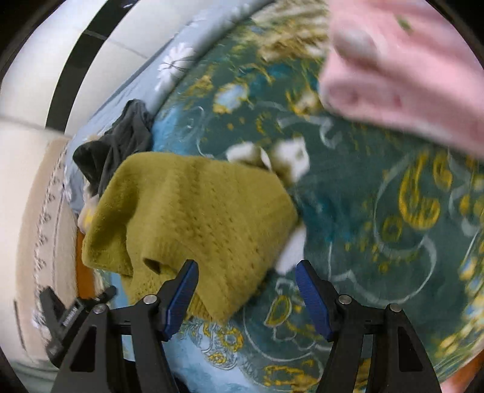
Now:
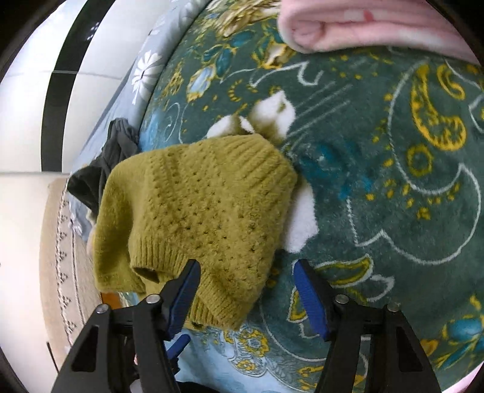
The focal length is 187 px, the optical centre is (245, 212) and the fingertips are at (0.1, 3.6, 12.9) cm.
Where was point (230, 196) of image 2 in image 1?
[243, 221]
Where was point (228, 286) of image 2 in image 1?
[225, 289]
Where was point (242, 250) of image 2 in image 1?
[244, 264]
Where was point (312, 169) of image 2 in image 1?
[311, 214]
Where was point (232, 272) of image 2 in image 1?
[231, 279]
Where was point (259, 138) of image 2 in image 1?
[276, 179]
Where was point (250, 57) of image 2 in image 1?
[283, 94]
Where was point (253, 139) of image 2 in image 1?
[271, 178]
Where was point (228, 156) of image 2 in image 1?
[248, 187]
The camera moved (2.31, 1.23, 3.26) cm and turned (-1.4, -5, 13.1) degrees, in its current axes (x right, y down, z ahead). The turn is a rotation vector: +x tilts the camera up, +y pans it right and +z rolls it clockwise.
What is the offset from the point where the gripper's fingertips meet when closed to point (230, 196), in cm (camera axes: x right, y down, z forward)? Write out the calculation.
Same point in image 1: (243, 221)
Lens distortion: small
With the camera's turn undone = (243, 221) rotated by (1.4, 5, -13.1) degrees = (261, 215)
Disparity in x = 261 - 230 = 31 px
Pixels from centre = 261 - 245 = 16 px
Depth = (focal length * move right - pixels from centre * move ahead) / disparity = (187 * 2.31 - 16 * 3.26) / 31 = (431.97 - 52.16) / 31 = 379.81 / 31 = 12.3 cm
Right of the camera = (x - centre x) * depth / focal length = (230 - 245) * 12.3 / 187 = -1.0 cm
Down from the camera = (y - centre y) * depth / focal length = (196 - 212) * 12.3 / 187 = -1.1 cm
From the fingertips = (right, down, depth) - fingertips = (-1.0, -1.1, 12.3) - (0.1, 3.6, 12.9) = (-1.1, -4.7, -0.6) cm
Is that point where the fingertips would close? no
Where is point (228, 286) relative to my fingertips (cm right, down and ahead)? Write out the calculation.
Same point in image 1: (225, 289)
Lens distortion: small
With the camera's turn undone = (225, 289) rotated by (1.4, 5, -13.1) degrees = (259, 284)
Disparity in x = 259 - 228 = 31 px
Pixels from centre = 259 - 245 = 14 px
Depth = (focal length * move right - pixels from centre * move ahead) / disparity = (187 * 2.31 - 14 * 3.26) / 31 = (431.97 - 45.64) / 31 = 386.33 / 31 = 12.5 cm
Right of the camera ~ -1.2 cm
Down from the camera ~ 5.2 cm
From the fingertips = (right, down, depth) - fingertips = (-1.2, 5.2, 12.5) - (0.1, 3.6, 12.9) = (-1.3, 1.6, -0.4) cm
Is that point where the fingertips would close? maybe
